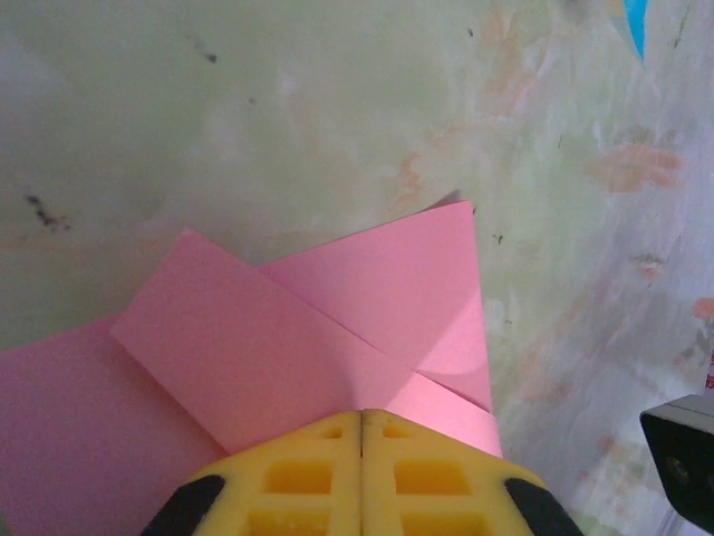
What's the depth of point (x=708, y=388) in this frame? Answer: 54.7 cm
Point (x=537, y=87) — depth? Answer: 12.7 cm
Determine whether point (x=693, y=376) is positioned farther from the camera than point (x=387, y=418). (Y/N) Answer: Y
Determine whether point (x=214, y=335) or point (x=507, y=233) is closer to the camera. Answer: Point (x=214, y=335)
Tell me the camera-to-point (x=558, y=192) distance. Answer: 14.8 cm
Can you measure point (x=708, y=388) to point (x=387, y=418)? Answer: 64.9 cm
